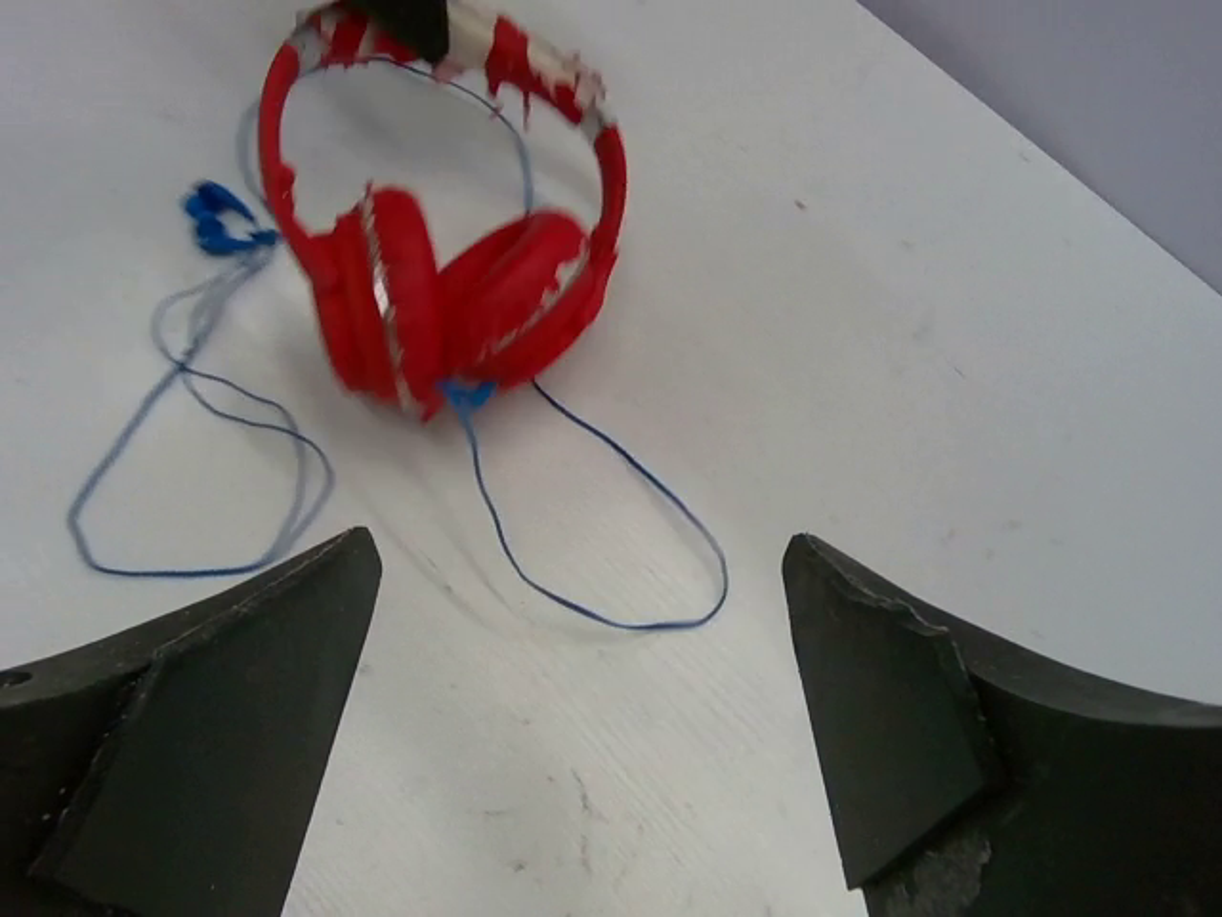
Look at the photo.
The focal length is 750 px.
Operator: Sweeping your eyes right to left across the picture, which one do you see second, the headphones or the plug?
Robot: The plug
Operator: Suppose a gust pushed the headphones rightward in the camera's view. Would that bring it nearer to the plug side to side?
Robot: No
